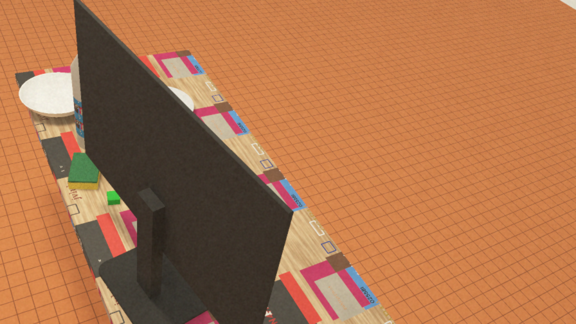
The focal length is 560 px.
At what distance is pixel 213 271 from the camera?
0.934 m

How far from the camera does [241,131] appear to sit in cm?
163.2

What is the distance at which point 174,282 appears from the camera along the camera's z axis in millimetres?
1197

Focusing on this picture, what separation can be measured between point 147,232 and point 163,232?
0.096 feet

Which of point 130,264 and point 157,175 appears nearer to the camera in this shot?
point 157,175

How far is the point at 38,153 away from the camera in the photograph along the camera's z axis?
2.454 meters

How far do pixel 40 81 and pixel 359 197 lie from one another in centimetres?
152.1

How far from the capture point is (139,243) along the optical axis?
108.8 cm

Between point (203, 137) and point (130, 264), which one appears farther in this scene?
point (130, 264)

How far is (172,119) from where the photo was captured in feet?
2.822

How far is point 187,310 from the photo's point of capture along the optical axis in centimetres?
115.3

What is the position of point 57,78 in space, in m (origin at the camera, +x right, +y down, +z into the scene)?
(-0.665, -0.240, 1.607)

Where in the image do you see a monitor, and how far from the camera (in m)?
[177,196], 0.943 m

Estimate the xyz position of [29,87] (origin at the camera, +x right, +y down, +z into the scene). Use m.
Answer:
(-0.721, -0.209, 1.557)

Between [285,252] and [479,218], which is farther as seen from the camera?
[479,218]

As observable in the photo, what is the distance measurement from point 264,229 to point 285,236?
1.56 inches

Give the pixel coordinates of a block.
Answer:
(112, 198)

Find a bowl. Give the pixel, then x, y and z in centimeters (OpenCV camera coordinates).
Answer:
[49, 94], at (-68.1, -19.2, 158.9)

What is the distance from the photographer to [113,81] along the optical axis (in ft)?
3.234

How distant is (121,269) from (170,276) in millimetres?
104

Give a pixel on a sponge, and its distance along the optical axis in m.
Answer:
[83, 173], 1.357 m
